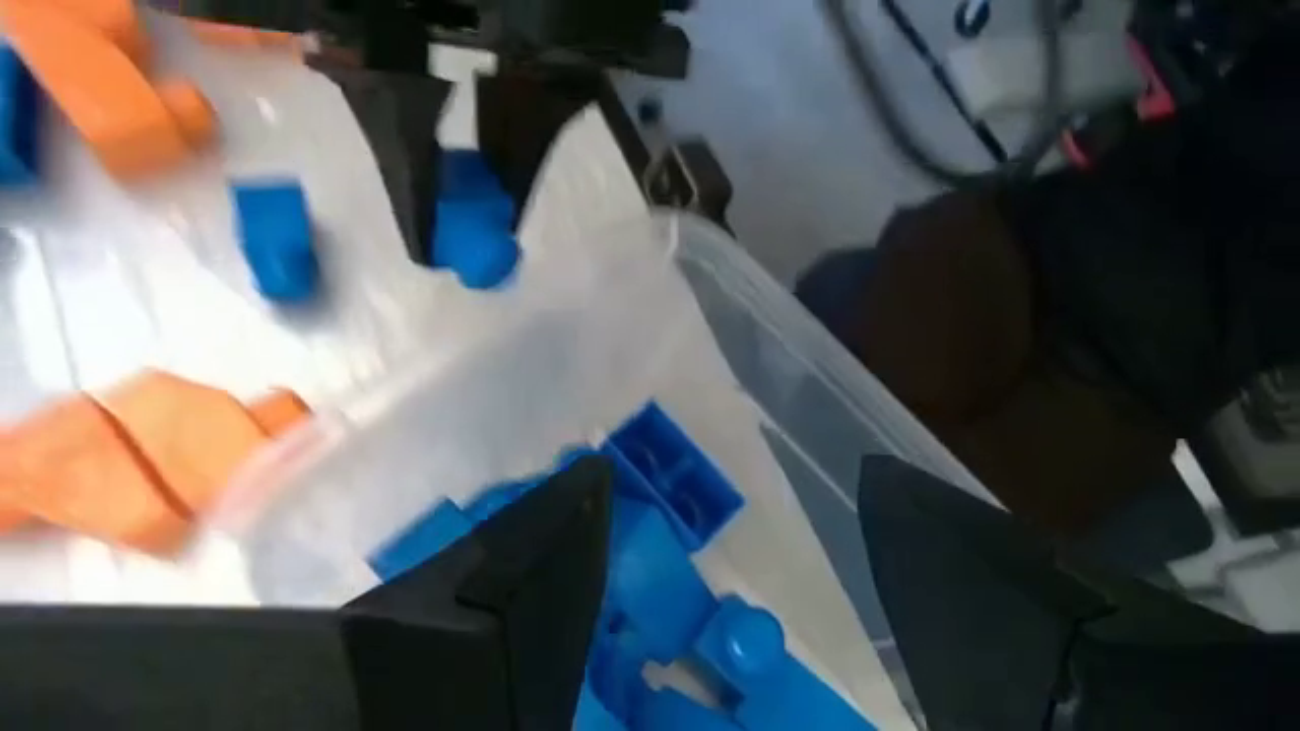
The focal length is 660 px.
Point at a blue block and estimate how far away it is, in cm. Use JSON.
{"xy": [273, 222], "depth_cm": 31.8}
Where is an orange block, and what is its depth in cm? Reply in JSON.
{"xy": [78, 478], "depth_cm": 25.1}
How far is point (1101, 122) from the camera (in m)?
0.769
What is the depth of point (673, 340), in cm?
39.1
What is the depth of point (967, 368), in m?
0.673
